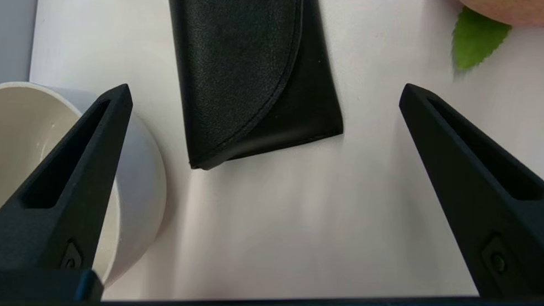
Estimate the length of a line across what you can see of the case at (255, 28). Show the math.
Physical size ≈ 6.7 cm
Opposite edges: (174, 39), (321, 20)
Apparent size = √((321 - 174)² + (39 - 20)²) = 148 px
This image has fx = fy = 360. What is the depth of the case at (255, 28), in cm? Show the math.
Distance = focal length · physical size / apparent size = 360 · 6.7 / 148 = 16.3 cm
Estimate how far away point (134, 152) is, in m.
0.175
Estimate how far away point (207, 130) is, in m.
0.154
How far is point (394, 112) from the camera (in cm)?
16.7
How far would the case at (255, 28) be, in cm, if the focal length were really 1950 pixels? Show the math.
Distance = focal length · physical size / apparent size = 1950 · 6.7 / 148 = 88.3 cm
